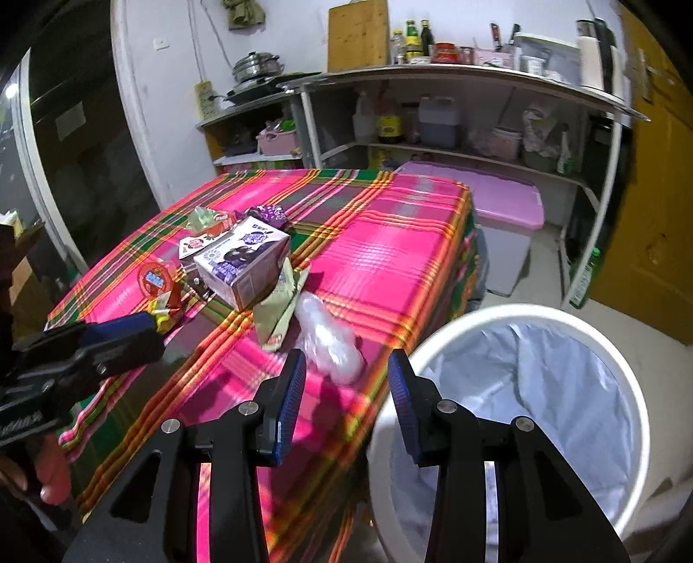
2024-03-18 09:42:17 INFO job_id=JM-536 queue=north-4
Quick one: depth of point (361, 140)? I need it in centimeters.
about 105.8 cm

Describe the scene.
A table with a bright pink plaid cloth holds a small box, crumpled wrappers and a clear plastic bag. Beside it stands a round white bin with a liner, and black gripper jaws reach in from the bottom and left. Behind are shelves with bottles, containers and a pot, in what looks like a kitchen.

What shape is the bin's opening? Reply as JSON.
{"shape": "round"}

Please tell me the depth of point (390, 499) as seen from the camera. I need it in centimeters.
about 11.8 cm

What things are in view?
Table, plaid cloth, box, wrappers, plastic bag, lined bin, shelves, bottles, pot, storage tub, grippers

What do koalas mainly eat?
Eucalyptus leaves

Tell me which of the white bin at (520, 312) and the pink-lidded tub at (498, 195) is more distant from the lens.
the pink-lidded tub

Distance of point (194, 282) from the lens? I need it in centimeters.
about 22.7 cm

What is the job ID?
JM-536

